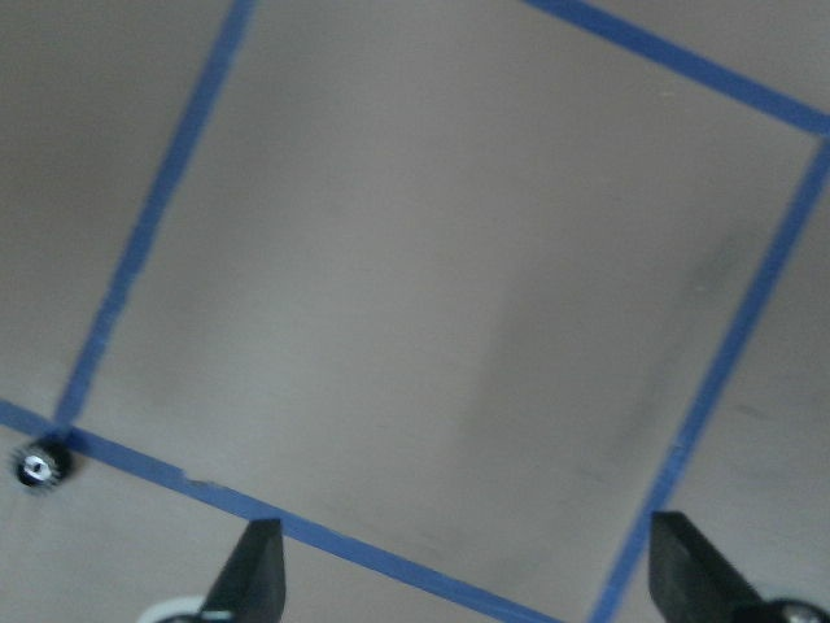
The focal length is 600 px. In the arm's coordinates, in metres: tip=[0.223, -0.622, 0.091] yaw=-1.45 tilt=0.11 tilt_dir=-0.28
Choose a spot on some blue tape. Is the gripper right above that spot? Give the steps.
Blue tape: at (794, 109)
Where the gripper would land: (438, 446)
Gap right in the picture ~ 0.149 m
Gap up in the picture ~ 0.137 m
Picture right, in the arm's axes = (cos(yaw), sin(yaw)) = (cos(-1.45), sin(-1.45)) = (0.121, -0.993)
Picture up, in the arm's axes = (-sin(yaw), cos(yaw)) = (0.993, 0.121)
Move = gap right * picture right + gap up * picture up = 0.149 * (0.121, -0.993) + 0.137 * (0.993, 0.121) = (0.154, -0.131) m
Target = tip + move = (0.223, -0.622) + (0.154, -0.131) = (0.377, -0.753) m
Distance to move = sqrt(0.154**2 + (-0.131)**2) = 0.202 m
Lined up (within 0.02 m)? 0.202 >= 0.02, so no
